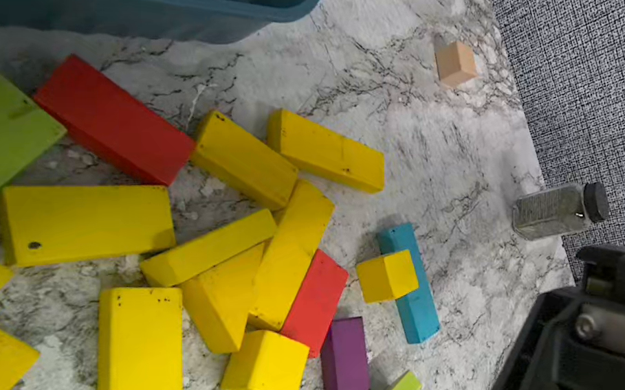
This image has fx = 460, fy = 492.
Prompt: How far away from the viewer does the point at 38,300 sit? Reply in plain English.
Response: From the lens, the point at 38,300 is about 9.3 inches away.

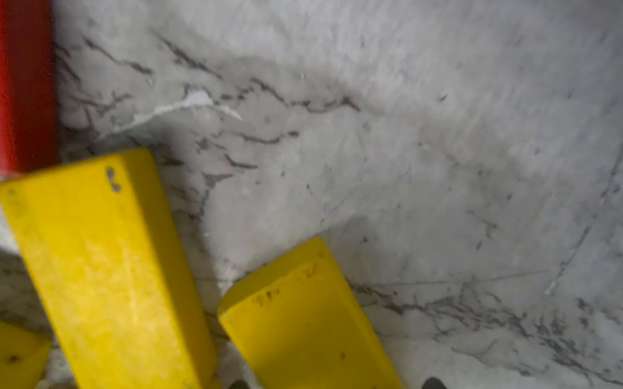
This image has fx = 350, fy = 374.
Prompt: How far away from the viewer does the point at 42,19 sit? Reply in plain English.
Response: From the lens, the point at 42,19 is about 3.3 inches away.

